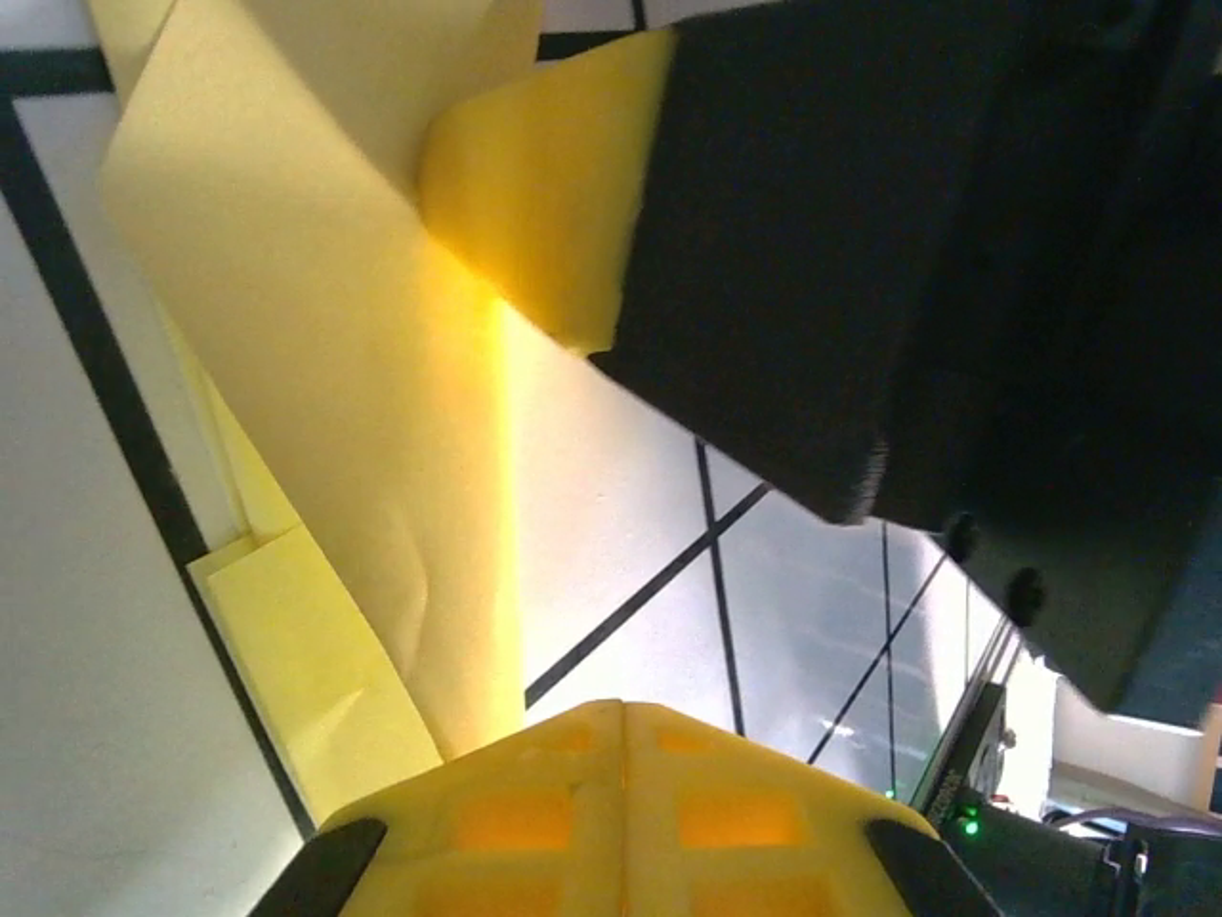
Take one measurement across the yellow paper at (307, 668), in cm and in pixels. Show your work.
Real span ≈ 1.7 cm
Opposite edges: (252, 696), (373, 635)
Apparent span = √((373 - 252)² + (696 - 635)²) = 136 px
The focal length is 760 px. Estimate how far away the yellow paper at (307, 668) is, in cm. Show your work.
Distance from the camera = focal length · real span / apparent span = 760 · 1.7 / 136 = 9.5 cm
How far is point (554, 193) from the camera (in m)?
0.08
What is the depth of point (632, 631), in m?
0.15
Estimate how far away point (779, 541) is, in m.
0.20
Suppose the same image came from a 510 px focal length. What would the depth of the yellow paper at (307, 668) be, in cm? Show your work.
Distance from the camera = focal length · real span / apparent span = 510 · 1.7 / 136 = 6.4 cm
